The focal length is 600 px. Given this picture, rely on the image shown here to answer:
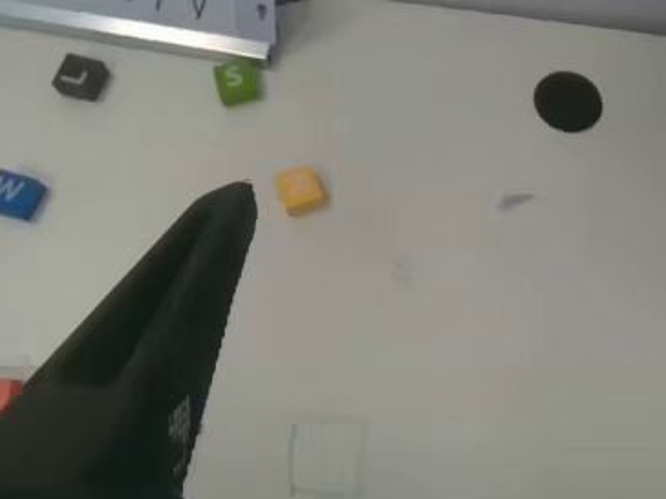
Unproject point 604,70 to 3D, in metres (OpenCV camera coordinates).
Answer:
(0.234, -0.155, 0.479)

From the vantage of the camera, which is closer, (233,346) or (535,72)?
(233,346)

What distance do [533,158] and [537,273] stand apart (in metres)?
0.096

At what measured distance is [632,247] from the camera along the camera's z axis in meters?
0.432

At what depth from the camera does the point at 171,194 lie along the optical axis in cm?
47.3

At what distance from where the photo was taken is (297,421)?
0.417 m

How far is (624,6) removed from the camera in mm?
472

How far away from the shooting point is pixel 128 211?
0.471 metres

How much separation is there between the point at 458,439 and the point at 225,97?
1.021 feet

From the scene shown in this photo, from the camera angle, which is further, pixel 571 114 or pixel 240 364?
pixel 571 114

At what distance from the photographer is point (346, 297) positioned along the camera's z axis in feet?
1.442

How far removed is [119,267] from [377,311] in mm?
189

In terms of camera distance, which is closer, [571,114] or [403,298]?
[403,298]

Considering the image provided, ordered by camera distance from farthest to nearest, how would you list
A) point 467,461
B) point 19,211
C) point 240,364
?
point 19,211, point 240,364, point 467,461

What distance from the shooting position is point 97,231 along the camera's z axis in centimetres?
46.8

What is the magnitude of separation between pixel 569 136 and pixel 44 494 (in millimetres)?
469

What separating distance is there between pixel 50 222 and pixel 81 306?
0.071 m

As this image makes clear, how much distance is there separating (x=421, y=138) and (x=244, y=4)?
0.562 ft

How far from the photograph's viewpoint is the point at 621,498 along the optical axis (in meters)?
0.383

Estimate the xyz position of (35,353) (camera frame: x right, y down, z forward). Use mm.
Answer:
(-200, 71, 444)

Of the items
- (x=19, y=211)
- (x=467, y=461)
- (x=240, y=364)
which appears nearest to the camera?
(x=467, y=461)

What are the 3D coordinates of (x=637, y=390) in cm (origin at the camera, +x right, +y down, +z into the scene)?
(21.9, 10.2, 40.2)

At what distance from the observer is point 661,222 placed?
0.436m
